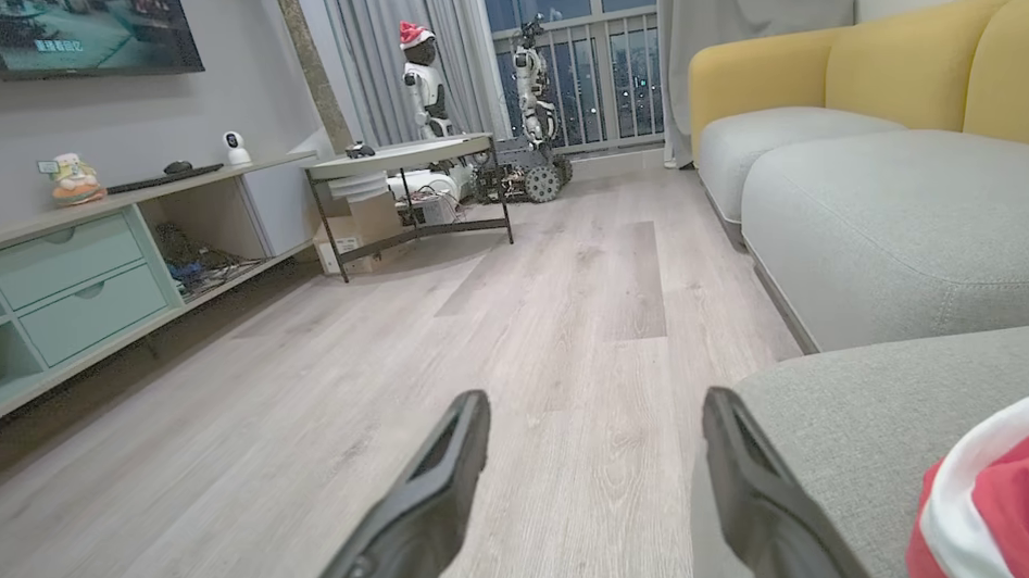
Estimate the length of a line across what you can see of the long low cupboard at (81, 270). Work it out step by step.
Actual size ≈ 36.9 cm
Opposite edges: (49, 212), (123, 345)
Size in pixels = sqrt((123 - 49)^2 + (345 - 212)^2) = 152 px
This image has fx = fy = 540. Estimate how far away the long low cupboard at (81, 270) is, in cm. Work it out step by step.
Distance = focal length * actual size / size in pixels = 540 * 36.9 / 152 = 131.1 cm
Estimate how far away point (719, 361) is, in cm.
115.1
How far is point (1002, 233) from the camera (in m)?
0.644
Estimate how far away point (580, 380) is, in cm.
116.7
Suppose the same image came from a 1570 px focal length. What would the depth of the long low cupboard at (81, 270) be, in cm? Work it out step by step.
Distance = focal length * actual size / size in pixels = 1570 * 36.9 / 152 = 381.1 cm
